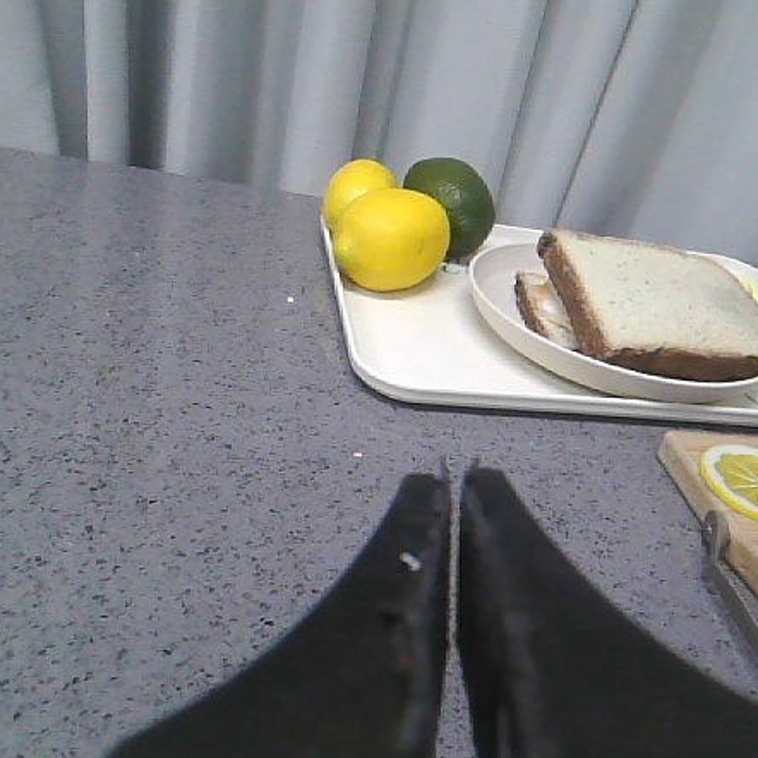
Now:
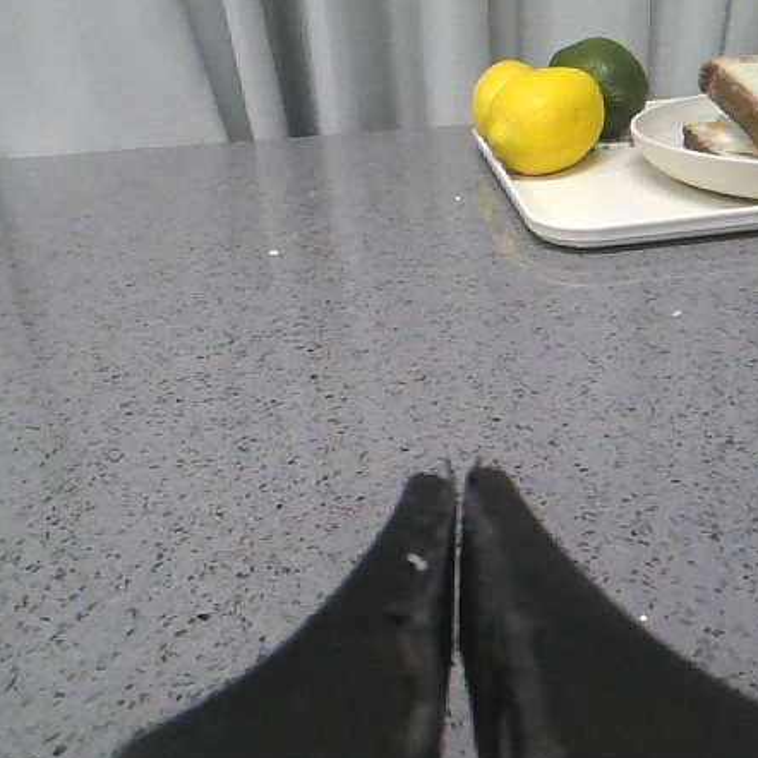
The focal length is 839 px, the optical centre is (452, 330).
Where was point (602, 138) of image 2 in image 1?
[444, 259]
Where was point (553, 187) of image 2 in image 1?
[386, 312]
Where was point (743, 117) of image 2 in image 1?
[567, 297]
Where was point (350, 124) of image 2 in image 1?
[197, 167]
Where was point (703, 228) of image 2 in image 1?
[510, 405]
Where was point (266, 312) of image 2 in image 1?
[54, 421]
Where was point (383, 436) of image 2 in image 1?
[148, 628]
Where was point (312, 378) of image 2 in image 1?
[88, 529]
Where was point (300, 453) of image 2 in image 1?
[54, 640]
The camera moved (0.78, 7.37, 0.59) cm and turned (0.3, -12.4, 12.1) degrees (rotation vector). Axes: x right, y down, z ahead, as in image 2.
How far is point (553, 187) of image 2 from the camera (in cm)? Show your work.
Match in image 1: (386, 312)
Lens distortion: small
Corrected for the turn = (386, 312) rotated by (-0.3, 12.4, -12.1) degrees = (565, 311)
Shift in y = 311 - 187 = 124 px
Pixels from centre = 311 - 330 = -19 px
Depth = (focal length * move down - pixels from centre * move ahead) / shift = (839 * 7.37 - (-19) * 0.59) / 124 = (6183.43 - (-11.21)) / 124 = 6194.64 / 124 = 50.0 cm
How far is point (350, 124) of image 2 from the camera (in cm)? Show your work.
Match in image 1: (197, 167)
Lens distortion: small
Corrected for the turn = (197, 167) rotated by (-0.3, 12.4, -12.1) degrees = (358, 214)
Shift in y = 214 - 124 = 90 px
Pixels from centre = 214 - 330 = -116 px
Depth = (focal length * move down - pixels from centre * move ahead) / shift = (839 * 7.37 - (-116) * 0.59) / 90 = (6183.43 - (-68.44)) / 90 = 6251.87 / 90 = 69.5 cm
